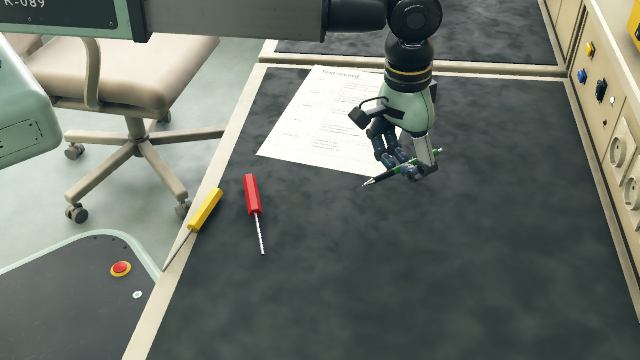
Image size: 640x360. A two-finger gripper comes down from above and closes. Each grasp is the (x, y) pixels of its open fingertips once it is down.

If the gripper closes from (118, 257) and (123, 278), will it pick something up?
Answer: Yes

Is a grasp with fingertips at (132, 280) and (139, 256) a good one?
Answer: No

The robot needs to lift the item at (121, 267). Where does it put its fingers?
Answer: [[116, 280], [124, 256]]

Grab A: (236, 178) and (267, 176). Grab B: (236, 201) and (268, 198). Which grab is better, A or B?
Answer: B

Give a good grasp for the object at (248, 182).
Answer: [[234, 209], [273, 203]]

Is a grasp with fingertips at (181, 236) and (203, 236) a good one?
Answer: Yes

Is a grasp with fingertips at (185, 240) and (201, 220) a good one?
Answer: No

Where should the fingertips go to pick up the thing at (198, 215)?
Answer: [[180, 226], [206, 234]]

